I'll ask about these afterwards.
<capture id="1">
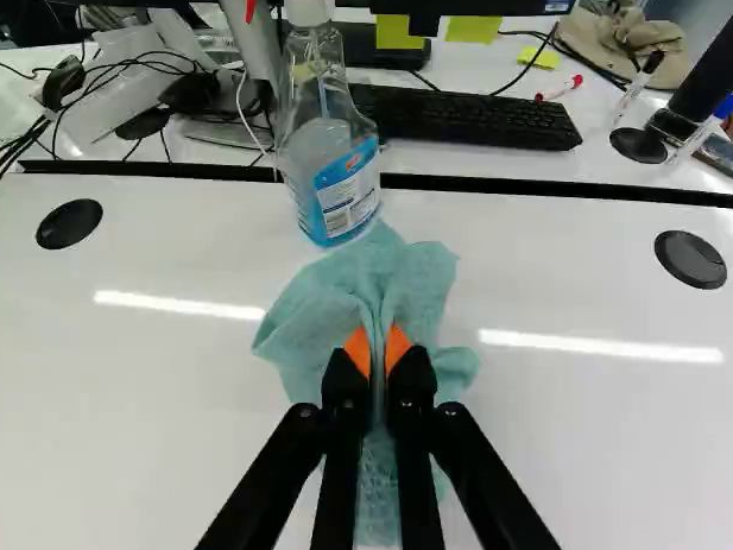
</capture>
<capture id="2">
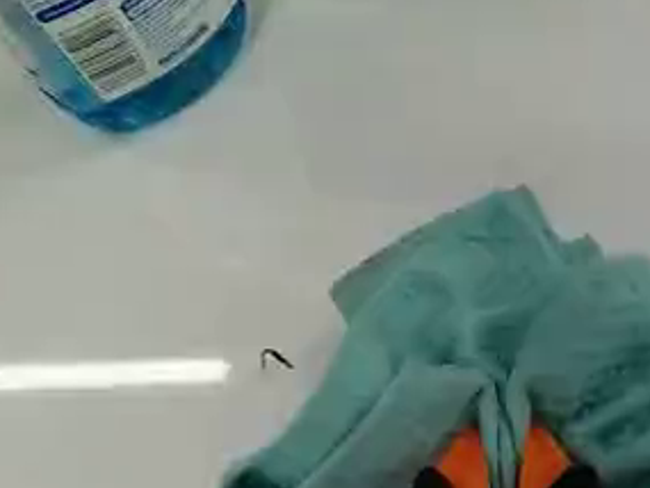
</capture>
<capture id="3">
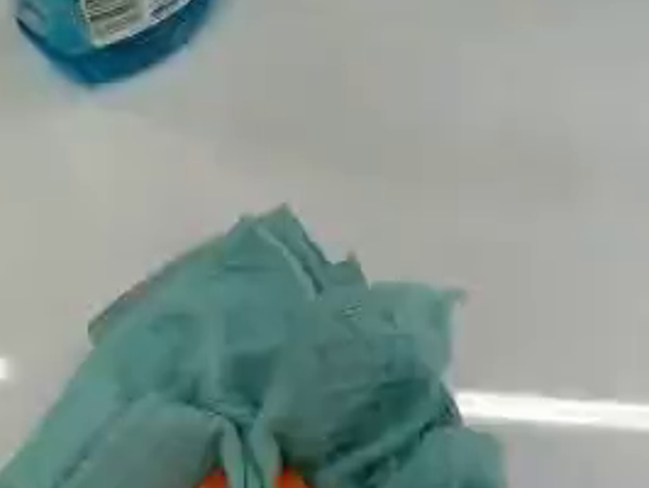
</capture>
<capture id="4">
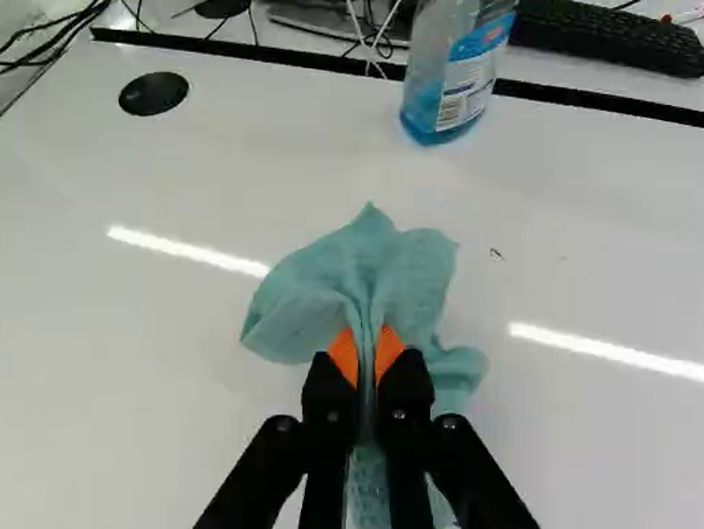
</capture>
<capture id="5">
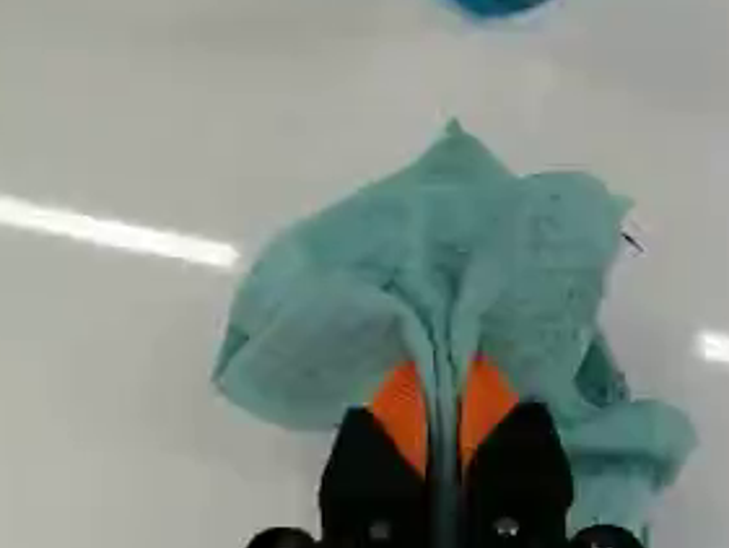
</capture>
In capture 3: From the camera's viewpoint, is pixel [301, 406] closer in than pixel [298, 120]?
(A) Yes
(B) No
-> (A) Yes
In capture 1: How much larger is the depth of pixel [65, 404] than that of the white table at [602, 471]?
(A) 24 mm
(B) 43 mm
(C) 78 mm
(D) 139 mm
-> (B) 43 mm
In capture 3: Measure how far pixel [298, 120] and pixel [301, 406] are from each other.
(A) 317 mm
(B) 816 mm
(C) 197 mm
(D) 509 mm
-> (C) 197 mm
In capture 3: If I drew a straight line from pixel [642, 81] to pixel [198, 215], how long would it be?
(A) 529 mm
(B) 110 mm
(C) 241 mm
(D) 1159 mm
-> (C) 241 mm
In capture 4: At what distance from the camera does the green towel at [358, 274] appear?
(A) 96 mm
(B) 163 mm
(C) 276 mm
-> (B) 163 mm
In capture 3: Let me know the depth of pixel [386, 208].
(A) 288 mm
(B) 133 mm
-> (A) 288 mm
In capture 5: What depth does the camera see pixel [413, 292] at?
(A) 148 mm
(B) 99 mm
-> (A) 148 mm
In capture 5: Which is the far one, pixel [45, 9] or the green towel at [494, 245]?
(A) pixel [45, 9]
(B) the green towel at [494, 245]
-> (A) pixel [45, 9]
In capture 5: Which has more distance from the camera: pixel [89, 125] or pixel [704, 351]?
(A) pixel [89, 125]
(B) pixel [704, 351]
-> (A) pixel [89, 125]
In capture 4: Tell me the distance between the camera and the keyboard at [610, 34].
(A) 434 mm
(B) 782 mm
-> (A) 434 mm
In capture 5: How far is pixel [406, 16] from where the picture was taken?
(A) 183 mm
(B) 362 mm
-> (B) 362 mm
